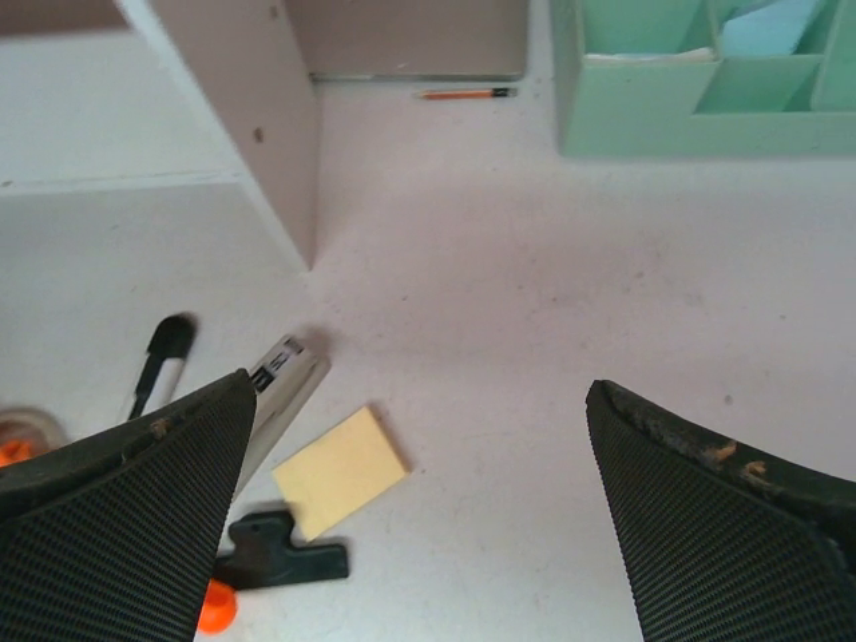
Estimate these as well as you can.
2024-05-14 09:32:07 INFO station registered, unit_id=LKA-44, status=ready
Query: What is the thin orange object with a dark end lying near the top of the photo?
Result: A pencil
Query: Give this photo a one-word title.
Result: Stationery
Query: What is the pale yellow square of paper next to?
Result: It is next to a black clip-like object.
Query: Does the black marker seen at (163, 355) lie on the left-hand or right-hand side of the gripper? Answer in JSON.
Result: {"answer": "left"}
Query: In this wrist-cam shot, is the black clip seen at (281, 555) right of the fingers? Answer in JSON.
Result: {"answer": false}
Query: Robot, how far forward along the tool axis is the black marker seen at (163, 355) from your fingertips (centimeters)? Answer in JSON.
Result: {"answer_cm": 13.4}
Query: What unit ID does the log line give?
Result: LKA-44
